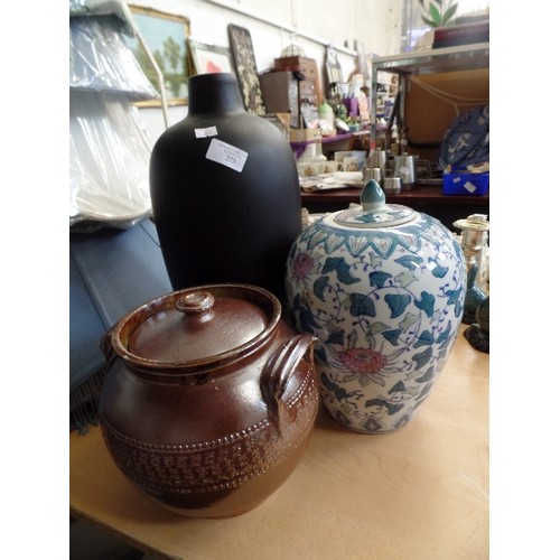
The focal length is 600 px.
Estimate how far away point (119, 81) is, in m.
0.934
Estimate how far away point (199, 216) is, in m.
0.779
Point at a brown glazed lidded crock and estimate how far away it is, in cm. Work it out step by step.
Location: (207, 399)
Opposite edges: (196, 515), (218, 285)
Size in the image = √((218 − 196)² + (515 − 285)²) = 231 px
Actual size ≈ 23.4 cm
Depth = focal length × actual size ÷ size in the image = 600 × 23.4 ÷ 231 = 60.8 cm
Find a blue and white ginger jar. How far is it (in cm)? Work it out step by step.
Location: (378, 308)
Opposite edges: (373, 180), (380, 431)
Size in the image = √((380 − 373)² + (431 − 180)²) = 251 px
Actual size ≈ 28.8 cm
Depth = focal length × actual size ÷ size in the image = 600 × 28.8 ÷ 251 = 68.8 cm
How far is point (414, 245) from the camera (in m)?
0.666
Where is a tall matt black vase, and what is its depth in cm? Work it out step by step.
Location: (224, 192)
Opposite edges: (208, 75), (235, 281)
Size in the image = √((235 − 208)² + (281 − 75)²) = 208 px
Actual size ≈ 27.5 cm
Depth = focal length × actual size ÷ size in the image = 600 × 27.5 ÷ 208 = 79.3 cm
